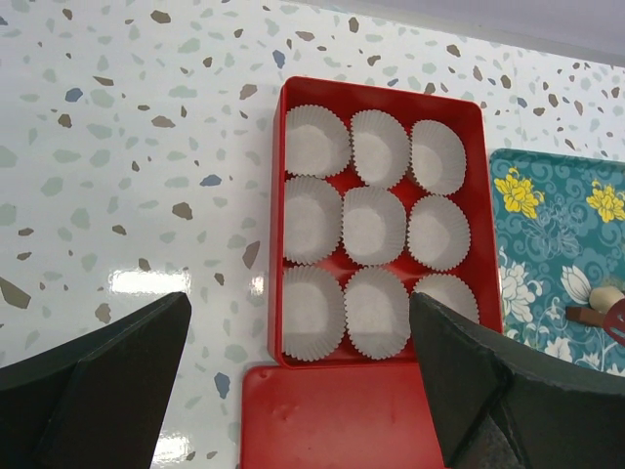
What's the z-distance of point x=202, y=417 from the camera?
A) 32 cm B) 70 cm
-> A
Which one is more in the foreground, point x=165, y=398 or point x=306, y=154?
A) point x=306, y=154 B) point x=165, y=398
-> B
Are the camera and point x=42, y=417 separated by more than 12 cm?
A) Yes B) No
-> B
Which is closest to the camera between point x=379, y=288 and point x=574, y=109?
A) point x=379, y=288 B) point x=574, y=109
-> A
How far off is point x=178, y=240 from whoever took this picture?
A) 212 cm B) 34 cm C) 115 cm D) 63 cm
-> B
Quick check: how far is point x=42, y=417 from point x=574, y=109?
A) 38 cm B) 153 cm C) 60 cm D) 96 cm
-> C
